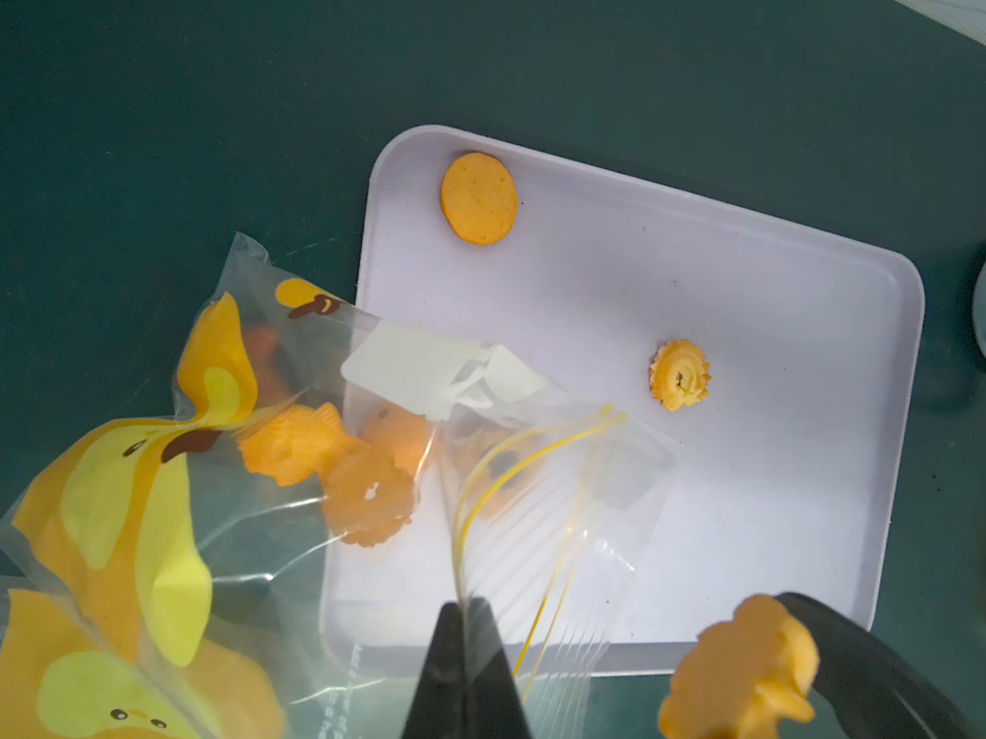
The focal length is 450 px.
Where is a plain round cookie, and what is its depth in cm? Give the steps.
Location: (479, 191)
Endpoints: (441, 207), (516, 190)
Size in the image = sqrt((516 - 441)**2 + (207 - 190)**2) = 77 px
Actual size ~ 4.0 cm
Depth = focal length * actual size / size in the image = 450 * 4.0 / 77 = 23.4 cm
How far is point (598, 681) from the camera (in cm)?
27.5
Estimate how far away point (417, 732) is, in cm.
6.4
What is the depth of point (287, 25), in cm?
21.0
